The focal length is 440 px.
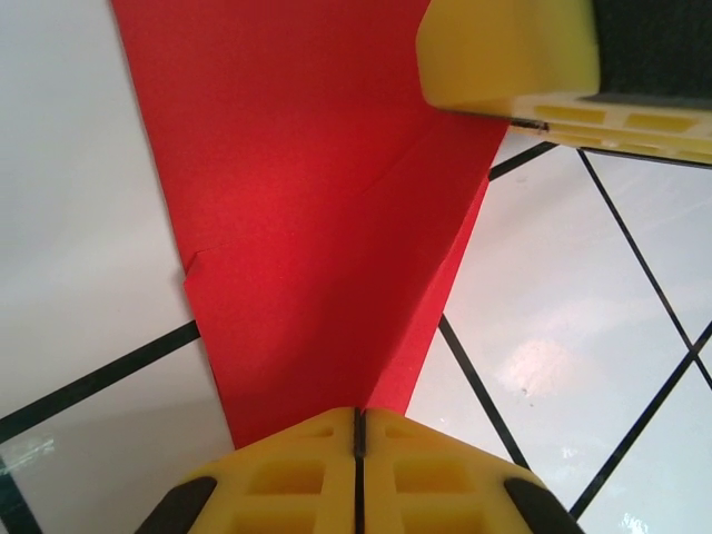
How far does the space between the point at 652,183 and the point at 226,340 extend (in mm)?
193

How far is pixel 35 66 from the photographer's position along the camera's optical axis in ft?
0.32

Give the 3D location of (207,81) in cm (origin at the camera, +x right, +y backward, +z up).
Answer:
(-3.7, -11.2, 4.8)

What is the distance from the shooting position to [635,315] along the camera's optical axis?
0.17 metres

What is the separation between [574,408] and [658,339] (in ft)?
0.18

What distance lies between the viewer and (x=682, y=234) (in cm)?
19.3

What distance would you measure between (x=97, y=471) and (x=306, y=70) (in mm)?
109

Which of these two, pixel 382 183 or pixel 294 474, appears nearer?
pixel 294 474

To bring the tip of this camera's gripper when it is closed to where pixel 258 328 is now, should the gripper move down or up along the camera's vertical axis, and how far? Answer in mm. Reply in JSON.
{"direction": "up", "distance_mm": 20}

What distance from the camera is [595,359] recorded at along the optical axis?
0.15 metres

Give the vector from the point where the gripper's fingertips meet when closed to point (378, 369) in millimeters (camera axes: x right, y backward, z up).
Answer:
(5, -17, 9)

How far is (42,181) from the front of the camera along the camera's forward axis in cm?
9.1

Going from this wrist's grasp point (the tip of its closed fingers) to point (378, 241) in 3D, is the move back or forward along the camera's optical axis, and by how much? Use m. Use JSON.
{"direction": "forward", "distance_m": 0.025}

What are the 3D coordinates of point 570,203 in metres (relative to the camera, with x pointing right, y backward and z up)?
(0.081, -0.164, 0.025)

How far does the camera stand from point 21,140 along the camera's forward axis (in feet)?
0.30

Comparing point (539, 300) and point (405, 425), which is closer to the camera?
point (405, 425)

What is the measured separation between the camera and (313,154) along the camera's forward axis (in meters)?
0.12

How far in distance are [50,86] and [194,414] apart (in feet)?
0.26

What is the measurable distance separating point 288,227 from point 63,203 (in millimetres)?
49

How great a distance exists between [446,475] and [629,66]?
63mm

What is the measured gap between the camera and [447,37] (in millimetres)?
73

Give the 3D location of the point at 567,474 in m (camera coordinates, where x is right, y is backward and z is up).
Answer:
(0.065, -0.132, -0.062)

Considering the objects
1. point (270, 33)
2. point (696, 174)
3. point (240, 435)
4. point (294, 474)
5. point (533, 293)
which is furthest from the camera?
point (696, 174)

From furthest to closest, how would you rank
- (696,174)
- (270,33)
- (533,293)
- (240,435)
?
(696,174) > (533,293) > (270,33) > (240,435)

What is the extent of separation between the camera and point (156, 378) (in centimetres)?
9.1

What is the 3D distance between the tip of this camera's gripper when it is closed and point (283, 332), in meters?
0.03

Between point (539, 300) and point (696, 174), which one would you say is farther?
point (696, 174)
